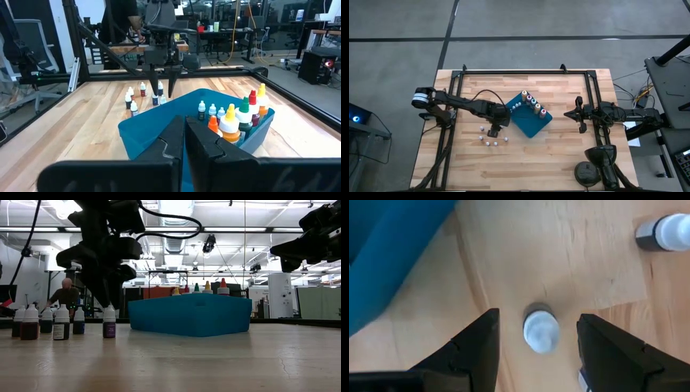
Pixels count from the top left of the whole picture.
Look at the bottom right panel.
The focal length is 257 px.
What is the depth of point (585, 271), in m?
0.15
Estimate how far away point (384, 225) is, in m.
0.09
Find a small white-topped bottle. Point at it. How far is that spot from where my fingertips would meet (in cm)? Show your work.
Where the fingertips would meet: pixel (542, 321), depth ≈ 11.0 cm
Small white-topped bottle: pixel (539, 329), depth ≈ 11.6 cm
Ahead = object depth - fingertip depth = 11.6 - 11.0 = 0.6 cm
Right of the fingertips ≈ -0.1 cm
Down from the fingertips ≈ 0.5 cm
Total distance = sqrt(ahead^2 + right^2 + down^2) = sqrt(0.6^2 + (-0.1)^2 + 0.5^2) = 0.8 cm
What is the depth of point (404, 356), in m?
0.16
